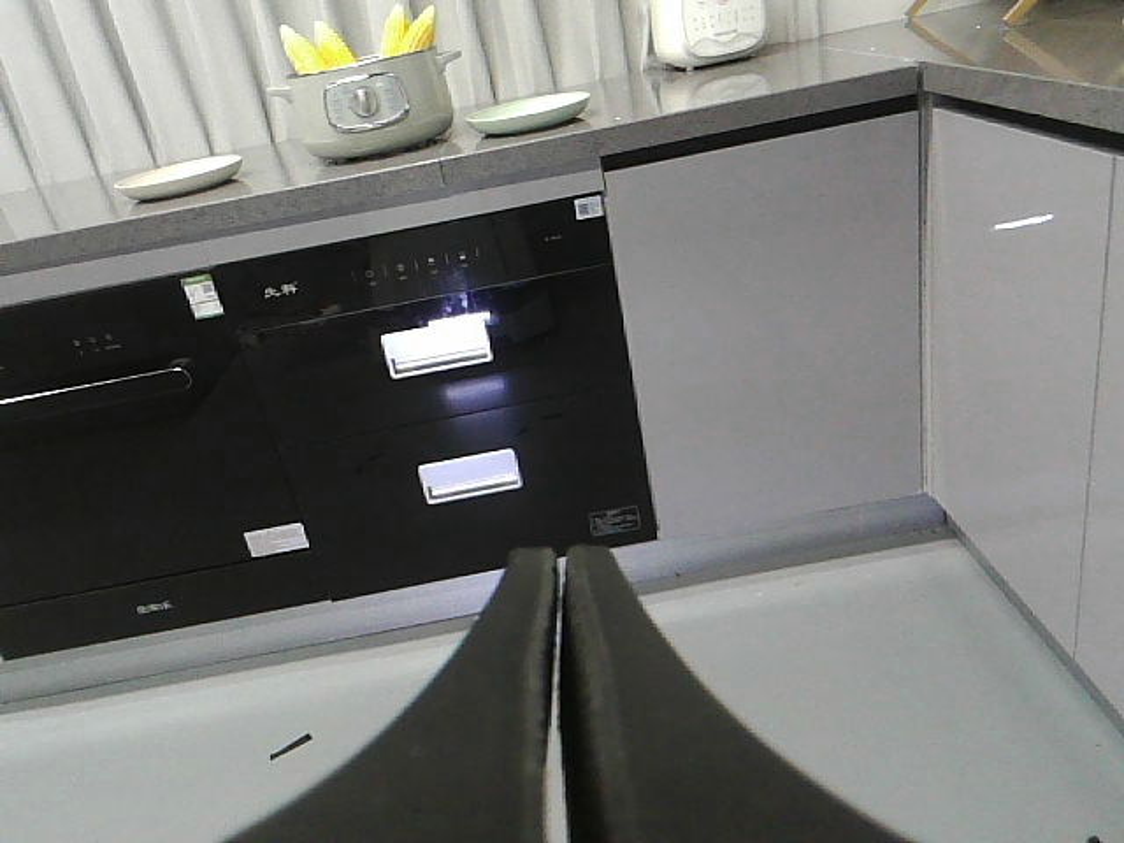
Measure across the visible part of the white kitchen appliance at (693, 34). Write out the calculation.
True size ≈ 21.1 cm
Edges: (652, 34), (764, 34)
Size in pixels = 764 − 652 = 112 px
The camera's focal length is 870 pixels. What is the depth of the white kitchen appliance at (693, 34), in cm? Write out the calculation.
Depth = focal length × true size / size in pixels = 870 × 21.1 / 112 = 163.9 cm
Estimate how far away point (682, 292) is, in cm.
134.9
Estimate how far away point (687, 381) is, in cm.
141.5
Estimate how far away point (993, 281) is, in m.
1.132
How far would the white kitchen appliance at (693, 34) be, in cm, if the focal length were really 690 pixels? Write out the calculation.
Depth = focal length × true size / size in pixels = 690 × 21.1 / 112 = 130.0 cm
